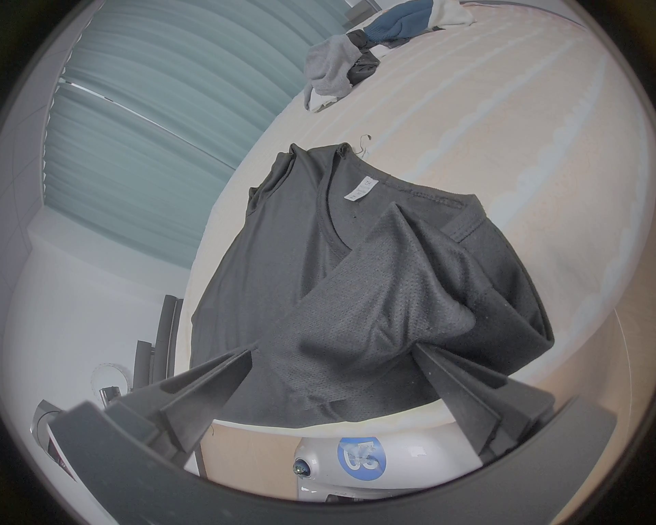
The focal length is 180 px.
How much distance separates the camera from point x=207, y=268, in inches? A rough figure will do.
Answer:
21
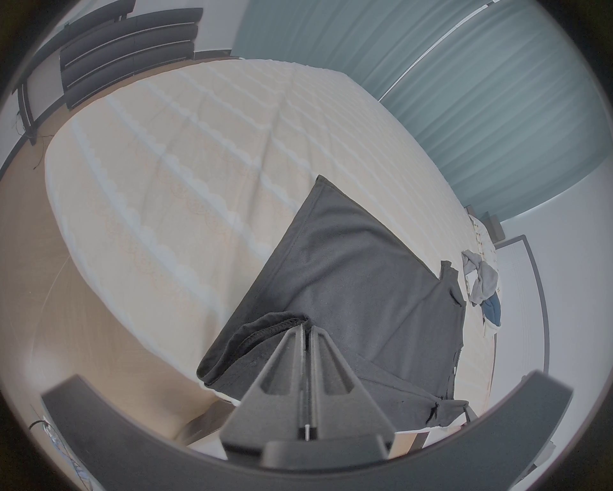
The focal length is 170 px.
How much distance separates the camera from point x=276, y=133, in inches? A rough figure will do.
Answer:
10
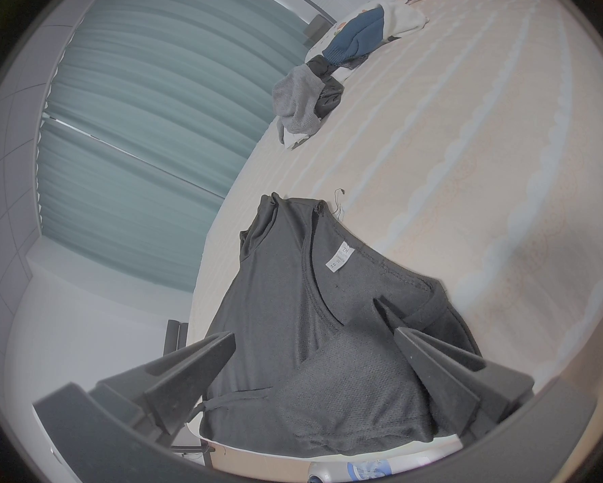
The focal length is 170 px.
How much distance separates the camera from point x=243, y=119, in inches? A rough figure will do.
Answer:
49
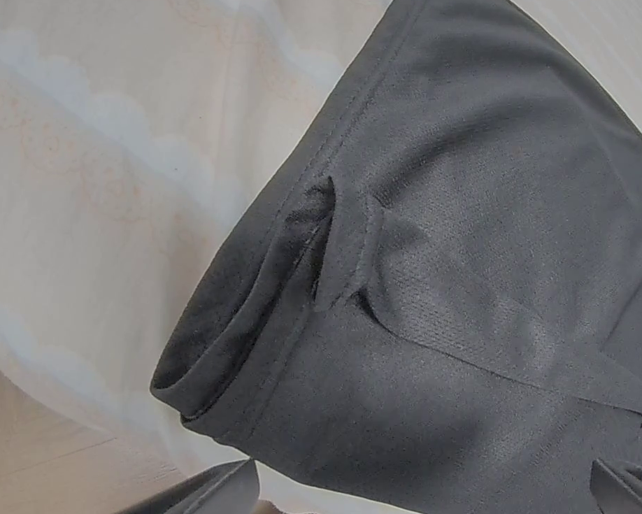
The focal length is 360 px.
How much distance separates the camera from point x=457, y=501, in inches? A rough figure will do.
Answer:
4
